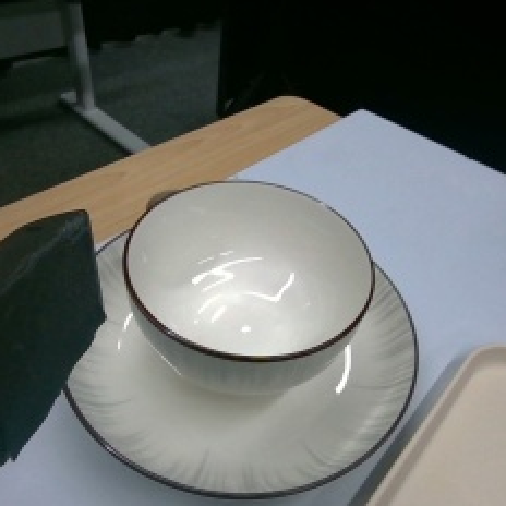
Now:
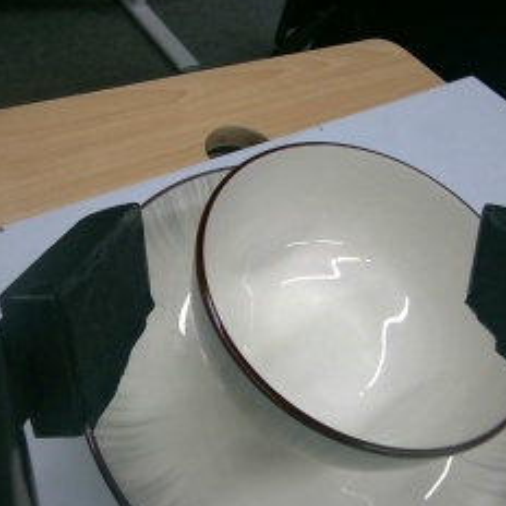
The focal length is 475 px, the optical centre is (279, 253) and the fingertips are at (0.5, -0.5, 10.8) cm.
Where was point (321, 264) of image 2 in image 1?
[229, 271]
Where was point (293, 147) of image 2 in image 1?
[187, 189]
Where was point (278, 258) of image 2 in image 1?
[195, 273]
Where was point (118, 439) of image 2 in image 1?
[99, 412]
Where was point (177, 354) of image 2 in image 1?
[134, 357]
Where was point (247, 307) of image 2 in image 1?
[181, 310]
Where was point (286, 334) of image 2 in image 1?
[215, 324]
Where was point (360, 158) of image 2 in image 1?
[239, 187]
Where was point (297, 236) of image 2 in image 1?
[209, 253]
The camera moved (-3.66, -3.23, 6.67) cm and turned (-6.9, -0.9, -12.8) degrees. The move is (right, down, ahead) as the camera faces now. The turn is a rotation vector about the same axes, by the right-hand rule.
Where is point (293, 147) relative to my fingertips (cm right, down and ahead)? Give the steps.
In image 1: (187, 189)
Lens distortion: small
With the camera's turn undone = (187, 189) rotated by (6.9, 0.9, 12.8) degrees = (216, 112)
Shift in x = 216 - 293 = -77 px
Pixels from centre = 216 - 279 = -63 px
Depth = (focal length · move right - pixels from centre · move ahead) / shift = (475 · (-3.66) - (-63) · 6.67) / (-77) = (-1738.5 - (-420.21)) / (-77) = -1318.29 / (-77) = 17.1 cm
Right of the camera = (x - centre x) · depth / focal length = (293 - 279) · 17.1 / 475 = 0.5 cm
Down from the camera = (y - centre y) · depth / focal length = (147 - 253) · 17.1 / 475 = -3.8 cm
From the fingertips = (right, down, depth) - fingertips = (0.5, -3.8, 17.1) - (0.5, -0.5, 10.8) = (0.0, -3.3, 6.3) cm
Between the fingers? no
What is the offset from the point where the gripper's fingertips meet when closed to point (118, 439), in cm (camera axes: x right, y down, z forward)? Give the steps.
In image 1: (99, 412)
Lens distortion: small
With the camera's turn undone = (99, 412) rotated by (6.9, 0.9, 12.8) degrees = (89, 309)
Shift in y = 309 - 439 = -130 px
Pixels from centre = 309 - 253 = 56 px
Depth = (focal length · move down - pixels from centre · move ahead) / shift = (475 · (-3.23) - 56 · 6.67) / (-130) = (-1534.25 - 373.52) / (-130) = -1907.77 / (-130) = 14.7 cm
Right of the camera = (x - centre x) · depth / focal length = (118 - 279) · 14.7 / 475 = -5.0 cm
Down from the camera = (y - centre y) · depth / focal length = (439 - 253) · 14.7 / 475 = 5.8 cm
From the fingertips = (right, down, depth) - fingertips = (-5.0, 5.8, 14.7) - (0.5, -0.5, 10.8) = (-5.5, 6.3, 3.9) cm
Between the fingers? no
